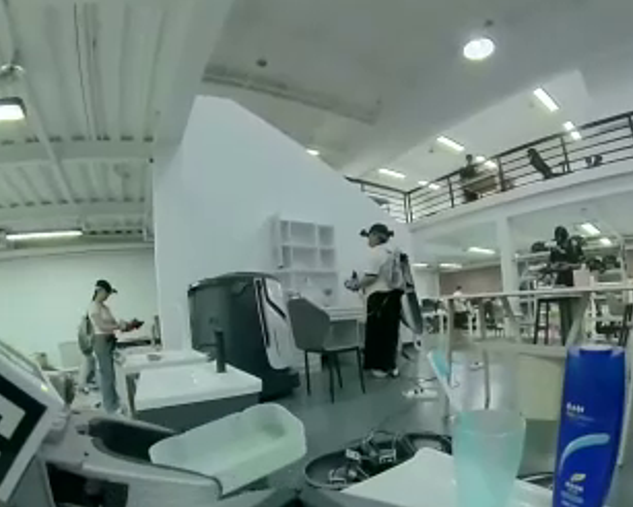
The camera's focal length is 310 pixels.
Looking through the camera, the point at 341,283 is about 404.6 cm away.
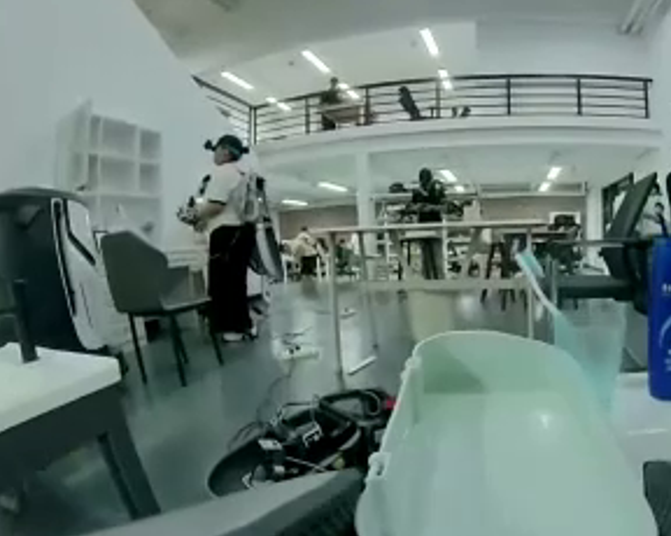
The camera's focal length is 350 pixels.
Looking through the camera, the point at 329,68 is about 717.3 cm away.
